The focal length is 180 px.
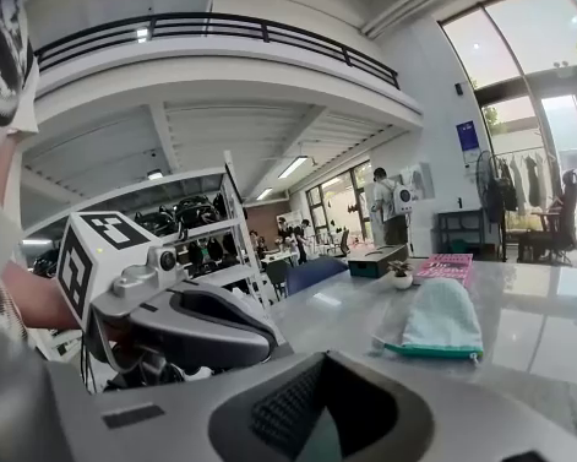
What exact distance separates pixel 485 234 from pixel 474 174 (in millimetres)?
969

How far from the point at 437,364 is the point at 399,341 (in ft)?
0.30

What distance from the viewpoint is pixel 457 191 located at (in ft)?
7.37

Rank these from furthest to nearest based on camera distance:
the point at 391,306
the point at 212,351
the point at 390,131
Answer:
1. the point at 390,131
2. the point at 391,306
3. the point at 212,351

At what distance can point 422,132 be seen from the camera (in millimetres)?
2626

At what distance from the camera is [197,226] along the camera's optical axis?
1376 millimetres

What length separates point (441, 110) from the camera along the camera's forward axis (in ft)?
7.22

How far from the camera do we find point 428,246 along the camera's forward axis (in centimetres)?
255.4

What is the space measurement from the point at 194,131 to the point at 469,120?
3.99 metres

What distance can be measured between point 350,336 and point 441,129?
3649mm

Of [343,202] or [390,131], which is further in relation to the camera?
[343,202]

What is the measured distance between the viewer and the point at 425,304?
0.29m

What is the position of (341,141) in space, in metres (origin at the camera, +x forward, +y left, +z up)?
(3.753, -1.066, 1.960)

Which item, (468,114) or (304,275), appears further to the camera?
(468,114)

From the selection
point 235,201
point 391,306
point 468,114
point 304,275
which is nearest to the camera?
point 391,306

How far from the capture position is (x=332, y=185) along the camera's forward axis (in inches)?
188.38

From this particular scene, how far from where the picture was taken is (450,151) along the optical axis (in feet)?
7.36

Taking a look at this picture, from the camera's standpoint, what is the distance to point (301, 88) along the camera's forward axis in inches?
66.36

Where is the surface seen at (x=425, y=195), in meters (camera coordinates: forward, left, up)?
(2.630, -2.302, 0.690)

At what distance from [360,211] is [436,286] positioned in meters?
4.37

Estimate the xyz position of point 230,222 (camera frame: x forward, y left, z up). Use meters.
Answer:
(1.432, 0.440, 0.069)

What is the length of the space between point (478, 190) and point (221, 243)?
3.65 m

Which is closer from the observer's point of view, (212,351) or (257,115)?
(212,351)
